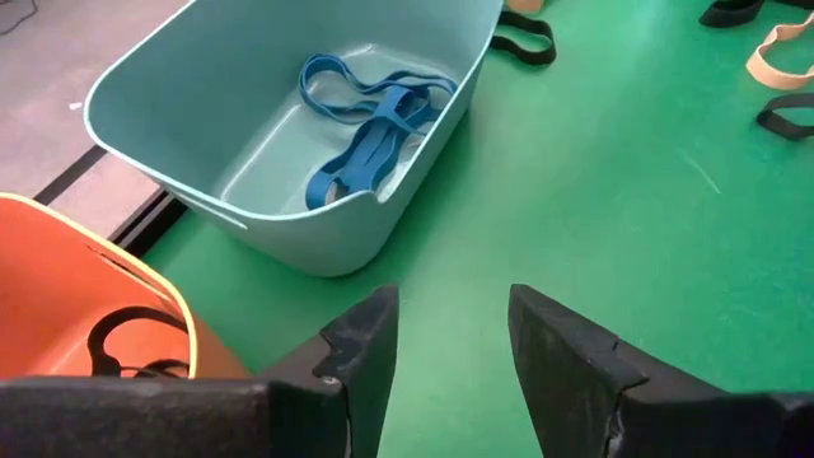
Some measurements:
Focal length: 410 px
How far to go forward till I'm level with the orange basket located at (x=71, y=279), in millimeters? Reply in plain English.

In the gripper's forward direction, the gap from the tips to the orange basket located at (x=71, y=279) measures 132 mm.

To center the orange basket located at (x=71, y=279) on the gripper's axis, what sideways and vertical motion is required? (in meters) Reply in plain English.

To line the gripper up with the orange basket located at (x=71, y=279) in its own frame, it should move 0.222 m to the left and 0.059 m down.

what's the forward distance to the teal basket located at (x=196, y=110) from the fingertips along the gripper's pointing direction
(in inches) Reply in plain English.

Measured along the approach axis, the fingertips are short of the teal basket located at (x=196, y=110) by 8.6 in.

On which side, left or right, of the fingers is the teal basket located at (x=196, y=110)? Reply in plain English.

The teal basket located at (x=196, y=110) lies to the gripper's left.

